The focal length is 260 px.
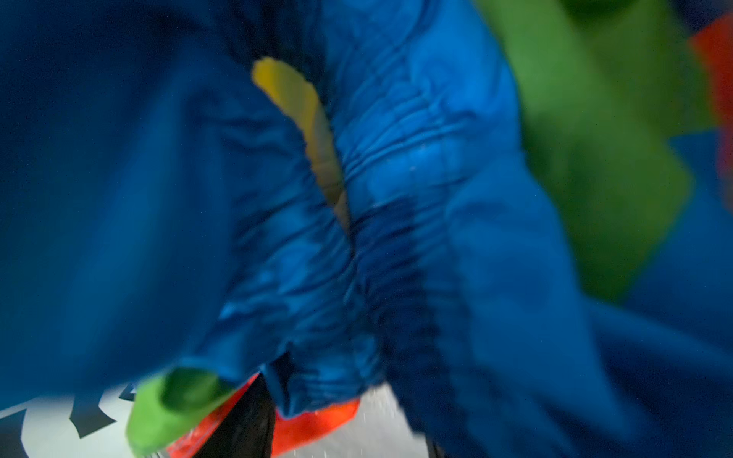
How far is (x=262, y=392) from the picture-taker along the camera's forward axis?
0.255ft

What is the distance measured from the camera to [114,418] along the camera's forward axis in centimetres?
59.8

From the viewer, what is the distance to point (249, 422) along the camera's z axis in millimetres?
67

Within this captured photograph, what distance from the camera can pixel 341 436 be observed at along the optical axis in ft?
0.602

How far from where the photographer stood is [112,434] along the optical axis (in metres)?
0.595

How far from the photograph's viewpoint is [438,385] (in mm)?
84

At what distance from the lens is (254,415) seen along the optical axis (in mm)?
70

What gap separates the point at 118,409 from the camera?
0.604 metres
